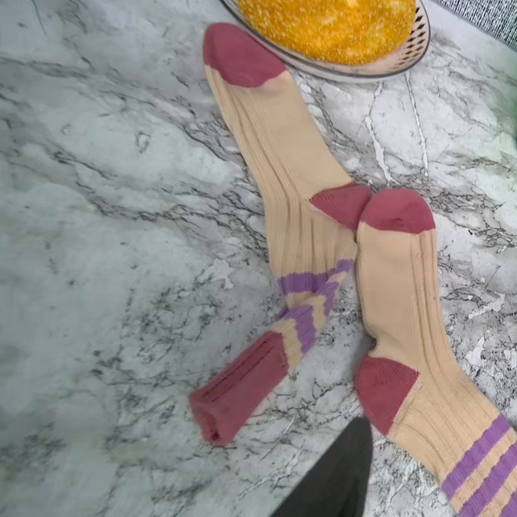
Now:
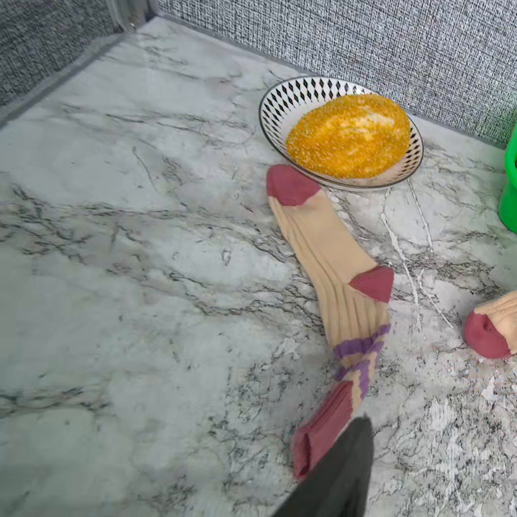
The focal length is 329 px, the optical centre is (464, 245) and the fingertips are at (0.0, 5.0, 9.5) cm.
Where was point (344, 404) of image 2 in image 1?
[271, 356]
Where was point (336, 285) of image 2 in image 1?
[292, 201]
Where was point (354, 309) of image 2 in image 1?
[310, 235]
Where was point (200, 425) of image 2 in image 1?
[80, 361]
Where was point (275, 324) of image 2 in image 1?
[204, 240]
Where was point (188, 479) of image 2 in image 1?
[55, 429]
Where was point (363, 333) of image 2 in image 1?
[316, 267]
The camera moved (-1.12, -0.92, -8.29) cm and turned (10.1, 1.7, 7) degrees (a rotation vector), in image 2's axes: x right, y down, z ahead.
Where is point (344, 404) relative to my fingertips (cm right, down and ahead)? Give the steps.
In image 1: (271, 356)
Lens distortion: small
With the camera's turn undone = (271, 356) rotated by (-10.1, -1.7, -7) degrees = (260, 455)
Disparity in x = 260 - 344 = -84 px
Pixels from centre = 260 - 464 = -204 px
Depth = (focal length * move right - pixels from centre * move ahead) / disparity = (329 * (-1.12) - (-204) * (-8.29)) / (-84) = (-368.48 - 1691.16) / (-84) = -2059.64 / (-84) = 24.5 cm
Right of the camera ≈ -9.0 cm
Down from the camera ≈ 11.1 cm
From the fingertips = (right, down, depth) - fingertips = (-9.0, 11.1, 24.5) - (0.0, 5.0, 9.5) = (-9.0, 6.1, 15.0) cm
Would closing now pinch that exact spot? no
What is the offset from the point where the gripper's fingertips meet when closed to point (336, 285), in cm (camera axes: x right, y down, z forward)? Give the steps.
In image 1: (292, 201)
Lens distortion: small
With the camera's turn undone = (292, 201) rotated by (-10.1, -1.7, -7) degrees = (279, 281)
Disparity in x = 279 - 336 = -57 px
Pixels from centre = 279 - 464 = -185 px
Depth = (focal length * move right - pixels from centre * move ahead) / disparity = (329 * (-1.12) - (-185) * (-8.29)) / (-57) = (-368.48 - 1533.65) / (-57) = -1902.13 / (-57) = 33.4 cm
Right of the camera ≈ -13.0 cm
Down from the camera ≈ 3.8 cm
From the fingertips = (right, down, depth) - fingertips = (-13.0, 3.8, 33.4) - (0.0, 5.0, 9.5) = (-13.0, -1.2, 23.9) cm
Would closing now pinch that exact spot? no
